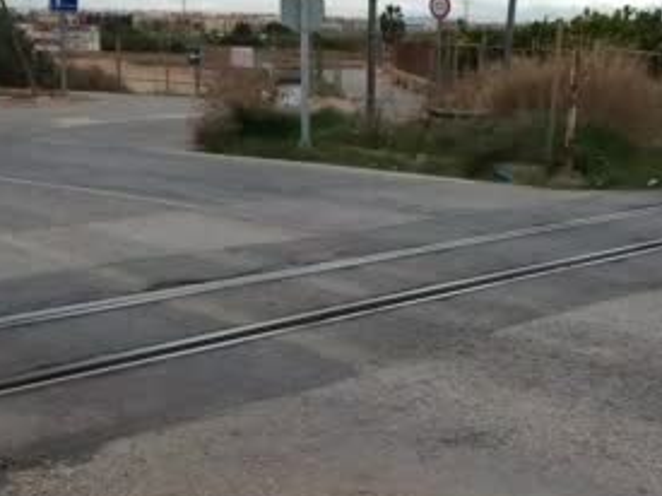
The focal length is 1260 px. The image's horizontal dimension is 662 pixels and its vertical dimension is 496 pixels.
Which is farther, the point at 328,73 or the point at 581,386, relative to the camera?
the point at 328,73

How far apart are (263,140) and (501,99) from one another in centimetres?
358

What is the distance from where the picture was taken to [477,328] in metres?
7.32

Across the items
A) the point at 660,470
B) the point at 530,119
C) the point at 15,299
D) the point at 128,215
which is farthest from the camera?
the point at 530,119

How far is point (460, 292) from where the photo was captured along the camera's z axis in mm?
8347

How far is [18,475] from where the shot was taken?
498cm

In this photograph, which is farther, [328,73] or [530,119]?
[328,73]

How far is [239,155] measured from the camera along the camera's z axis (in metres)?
18.0

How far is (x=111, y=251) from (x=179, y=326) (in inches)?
102

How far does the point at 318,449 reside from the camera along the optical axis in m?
5.23

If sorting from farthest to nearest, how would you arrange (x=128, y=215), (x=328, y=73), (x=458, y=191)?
(x=328, y=73), (x=458, y=191), (x=128, y=215)

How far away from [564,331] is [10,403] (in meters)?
3.13

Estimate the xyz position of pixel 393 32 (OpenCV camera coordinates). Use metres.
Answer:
(2.70, -9.27, 53.98)

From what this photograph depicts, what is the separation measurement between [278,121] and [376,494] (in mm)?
14982

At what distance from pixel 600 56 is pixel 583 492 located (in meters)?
14.2

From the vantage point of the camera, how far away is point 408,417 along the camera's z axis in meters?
5.64

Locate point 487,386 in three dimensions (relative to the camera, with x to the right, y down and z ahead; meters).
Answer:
(0.77, 0.68, 6.12)

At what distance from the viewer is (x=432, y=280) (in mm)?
8760

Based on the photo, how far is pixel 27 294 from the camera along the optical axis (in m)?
8.22

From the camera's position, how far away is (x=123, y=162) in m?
16.6

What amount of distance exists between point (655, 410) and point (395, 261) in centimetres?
397

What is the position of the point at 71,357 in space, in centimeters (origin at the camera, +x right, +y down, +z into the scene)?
(-135, 57, 669)

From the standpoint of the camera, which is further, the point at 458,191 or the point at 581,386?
the point at 458,191
